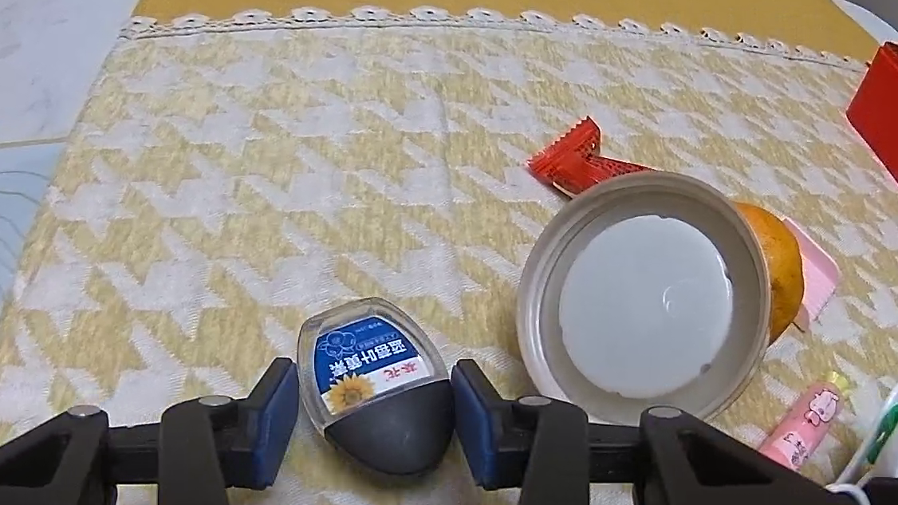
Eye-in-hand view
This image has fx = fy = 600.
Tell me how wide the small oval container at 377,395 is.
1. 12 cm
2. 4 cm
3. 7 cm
2. 4 cm
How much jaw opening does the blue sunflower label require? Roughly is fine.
3 cm
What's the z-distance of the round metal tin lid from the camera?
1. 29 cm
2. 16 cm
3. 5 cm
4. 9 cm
2. 16 cm
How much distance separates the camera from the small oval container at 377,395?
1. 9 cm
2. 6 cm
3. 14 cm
3. 14 cm
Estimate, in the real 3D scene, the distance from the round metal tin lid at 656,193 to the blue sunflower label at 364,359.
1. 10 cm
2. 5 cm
1. 10 cm
